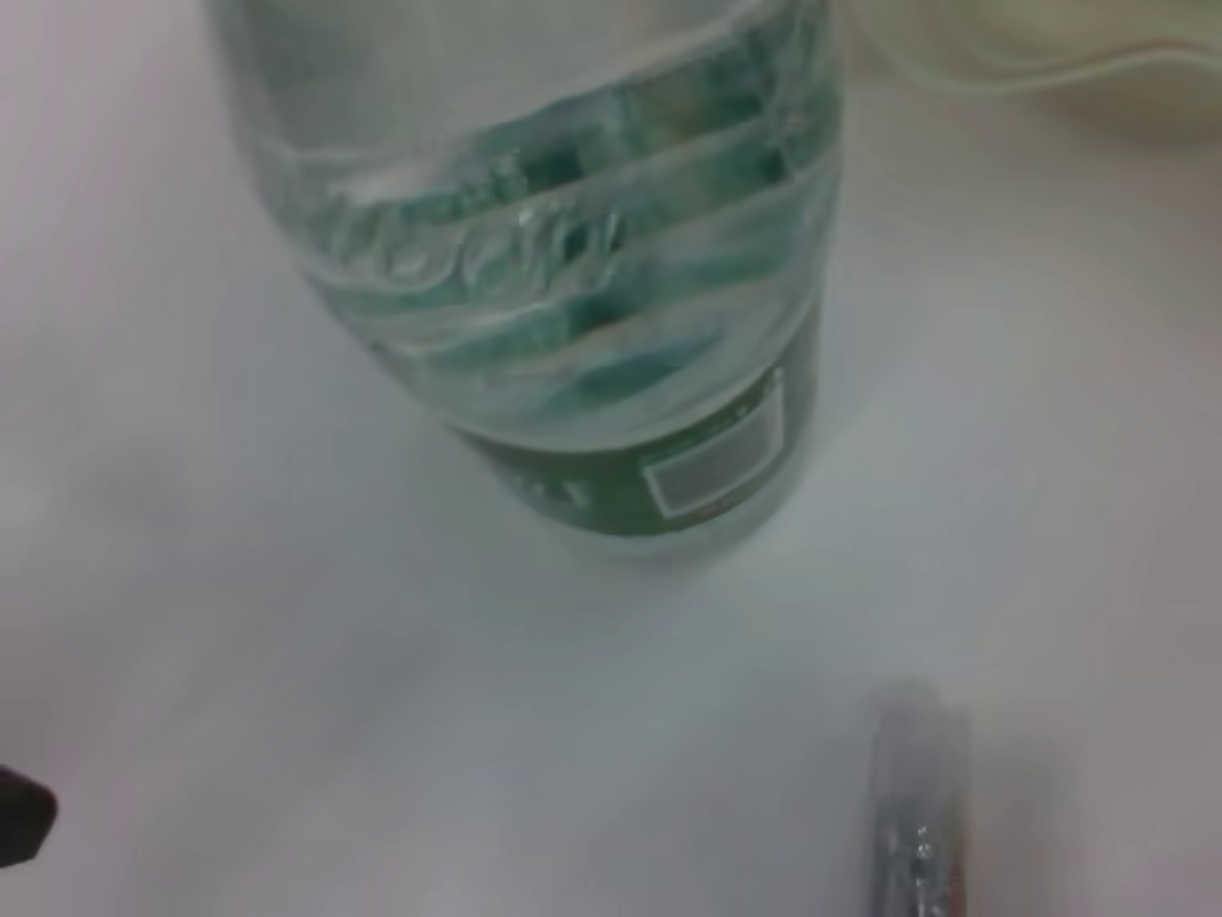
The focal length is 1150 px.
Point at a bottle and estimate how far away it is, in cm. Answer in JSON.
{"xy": [592, 285], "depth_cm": 10.3}
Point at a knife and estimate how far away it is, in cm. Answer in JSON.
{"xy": [917, 822], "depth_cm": 19.2}
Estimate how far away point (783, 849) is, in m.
0.19
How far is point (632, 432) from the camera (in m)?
0.13
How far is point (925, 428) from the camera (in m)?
0.21
